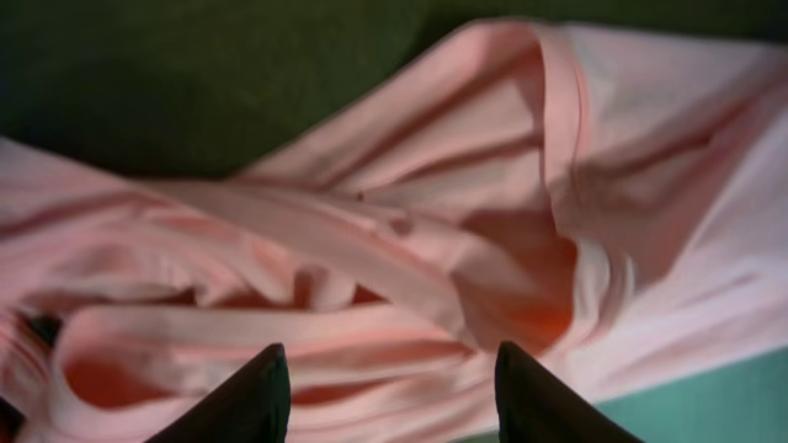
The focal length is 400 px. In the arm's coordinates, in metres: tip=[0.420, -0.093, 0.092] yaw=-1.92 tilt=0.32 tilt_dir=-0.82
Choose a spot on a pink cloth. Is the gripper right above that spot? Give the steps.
Pink cloth: at (534, 202)
Spot straight below the gripper: (366, 268)
Offset right in the picture: about 0.082 m
Offset up in the picture: about 0.026 m
Picture right, in the arm's axes = (cos(yaw), sin(yaw)) = (cos(-1.92), sin(-1.92)) = (-0.342, -0.940)
Picture up, in the arm's axes = (-sin(yaw), cos(yaw)) = (0.940, -0.342)
Move = offset right * picture right + offset up * picture up = 0.082 * (-0.342, -0.940) + 0.026 * (0.940, -0.342) = (-0.004, -0.086) m
New position = tip + move = (0.420, -0.093) + (-0.004, -0.086) = (0.416, -0.179) m
Distance to move = sqrt((-0.004)^2 + (-0.086)^2) = 0.086 m
Lined up (within 0.02 m)? 0.086 >= 0.02, so no
